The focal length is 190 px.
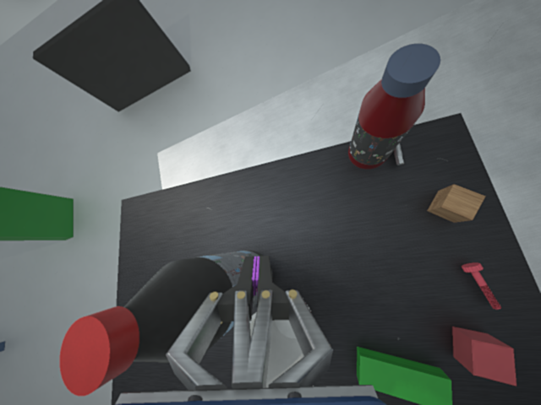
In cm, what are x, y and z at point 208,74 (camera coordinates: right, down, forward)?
(-55.0, -113.3, 164.3)

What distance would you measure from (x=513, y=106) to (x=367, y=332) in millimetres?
306

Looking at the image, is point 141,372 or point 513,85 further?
point 141,372

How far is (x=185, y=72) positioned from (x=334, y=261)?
2.123m

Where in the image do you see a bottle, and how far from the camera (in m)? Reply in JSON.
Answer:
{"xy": [146, 321], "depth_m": 0.097}

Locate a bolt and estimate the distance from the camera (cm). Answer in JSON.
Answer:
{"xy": [481, 283], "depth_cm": 18.3}

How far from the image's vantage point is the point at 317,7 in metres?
1.461

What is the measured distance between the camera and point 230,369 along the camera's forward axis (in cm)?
24.1

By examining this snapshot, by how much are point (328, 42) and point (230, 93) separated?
2.709 feet

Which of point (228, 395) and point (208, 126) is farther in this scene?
point (208, 126)

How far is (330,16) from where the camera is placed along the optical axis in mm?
1412

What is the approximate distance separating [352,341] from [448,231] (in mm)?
164

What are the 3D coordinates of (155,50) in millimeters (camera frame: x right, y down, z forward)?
(-920, -1216, 1480)

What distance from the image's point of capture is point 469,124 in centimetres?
22.1

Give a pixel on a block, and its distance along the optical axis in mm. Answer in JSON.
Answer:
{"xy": [403, 378], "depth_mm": 180}

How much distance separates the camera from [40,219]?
155.1 centimetres

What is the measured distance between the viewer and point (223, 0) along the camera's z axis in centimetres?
177.4

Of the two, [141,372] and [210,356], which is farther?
[141,372]

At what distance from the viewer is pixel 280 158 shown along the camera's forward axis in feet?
0.916

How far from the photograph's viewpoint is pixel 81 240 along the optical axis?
1679 mm
